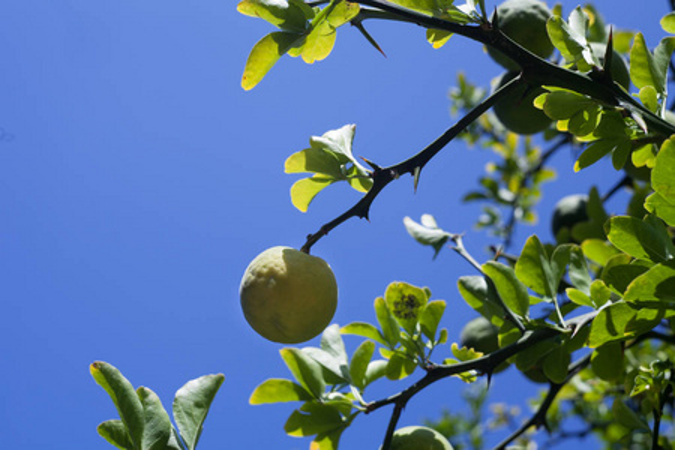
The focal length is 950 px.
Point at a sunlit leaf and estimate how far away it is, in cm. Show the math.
Location: (267, 56)
Edges: (242, 86), (291, 32)
Span in the image = √((291 − 242)² + (86 − 32)²) = 73 px
Real span ≈ 3.0 cm
Distance = focal length × real span / span in the image = 950 × 3.0 / 73 = 39.0 cm
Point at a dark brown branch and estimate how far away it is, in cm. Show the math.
Location: (408, 165)
Edges: (302, 248), (519, 78)
Span in the image = √((519 − 302)² + (248 − 78)²) = 276 px
Real span ≈ 12.0 cm
Distance = focal length × real span / span in the image = 950 × 12.0 / 276 = 41.3 cm
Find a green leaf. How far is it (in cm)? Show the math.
Location: (279, 392)
Edges: (251, 395), (308, 392)
Span in the image = √((308 − 251)² + (395 − 392)²) = 57 px
Real span ≈ 2.6 cm
Distance = focal length × real span / span in the image = 950 × 2.6 / 57 = 43.3 cm
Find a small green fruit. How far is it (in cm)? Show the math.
Location: (519, 108)
Edges: (500, 77), (537, 132)
Span in the image = √((537 − 500)² + (132 − 77)²) = 66 px
Real span ≈ 3.8 cm
Distance = focal length × real span / span in the image = 950 × 3.8 / 66 = 54.7 cm
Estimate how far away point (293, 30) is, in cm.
38.6
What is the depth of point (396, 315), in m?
0.441
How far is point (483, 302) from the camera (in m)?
0.438
